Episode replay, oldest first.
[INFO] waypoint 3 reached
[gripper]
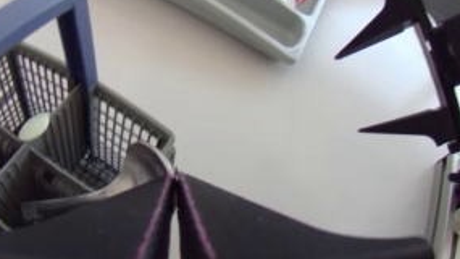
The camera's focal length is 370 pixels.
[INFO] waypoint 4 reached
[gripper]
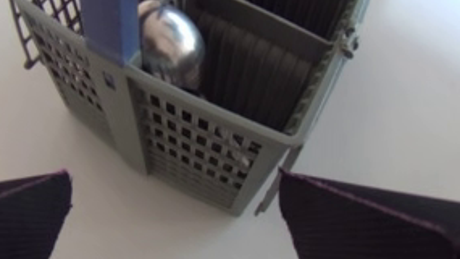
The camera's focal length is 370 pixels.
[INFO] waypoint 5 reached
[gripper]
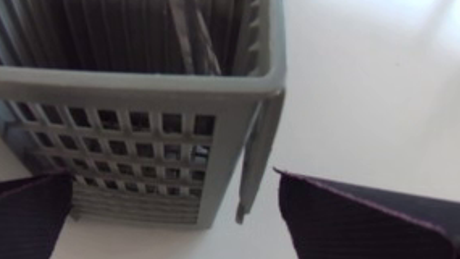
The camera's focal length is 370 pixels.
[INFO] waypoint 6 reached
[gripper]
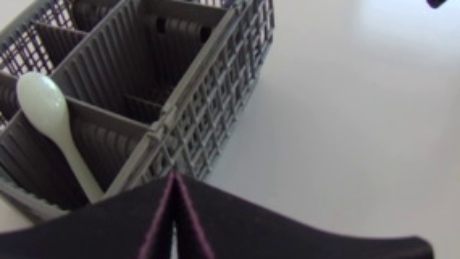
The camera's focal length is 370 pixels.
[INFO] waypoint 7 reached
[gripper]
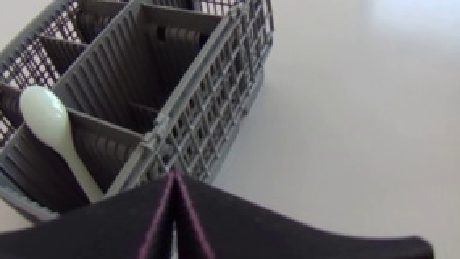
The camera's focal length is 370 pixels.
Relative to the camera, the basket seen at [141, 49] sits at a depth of 251 mm.
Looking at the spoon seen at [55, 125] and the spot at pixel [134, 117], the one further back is the spot at pixel [134, 117].
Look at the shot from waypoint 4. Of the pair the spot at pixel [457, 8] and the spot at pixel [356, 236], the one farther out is the spot at pixel [457, 8].
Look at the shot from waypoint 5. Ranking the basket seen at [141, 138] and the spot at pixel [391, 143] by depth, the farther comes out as the spot at pixel [391, 143].
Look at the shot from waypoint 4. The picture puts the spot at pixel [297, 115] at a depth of 133 mm.
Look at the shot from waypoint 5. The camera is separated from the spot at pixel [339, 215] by 78 mm.
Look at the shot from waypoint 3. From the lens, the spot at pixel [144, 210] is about 72 mm away.
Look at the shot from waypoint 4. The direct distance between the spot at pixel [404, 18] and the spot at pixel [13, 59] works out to 366 mm.
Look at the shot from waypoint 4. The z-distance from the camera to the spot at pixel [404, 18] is 331 mm.
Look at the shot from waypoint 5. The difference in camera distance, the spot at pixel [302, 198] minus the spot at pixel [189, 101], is 28 mm.
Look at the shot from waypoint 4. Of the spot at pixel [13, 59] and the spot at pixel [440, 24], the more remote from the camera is the spot at pixel [440, 24].
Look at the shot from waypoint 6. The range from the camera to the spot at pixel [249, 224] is 66 mm.
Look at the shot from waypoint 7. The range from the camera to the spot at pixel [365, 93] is 321 mm.
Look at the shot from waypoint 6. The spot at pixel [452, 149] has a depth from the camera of 283 mm.
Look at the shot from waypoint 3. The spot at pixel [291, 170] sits 386 mm from the camera.
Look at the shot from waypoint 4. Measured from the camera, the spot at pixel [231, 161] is 147 mm away.
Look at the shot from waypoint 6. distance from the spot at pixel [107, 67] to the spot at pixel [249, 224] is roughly 188 mm
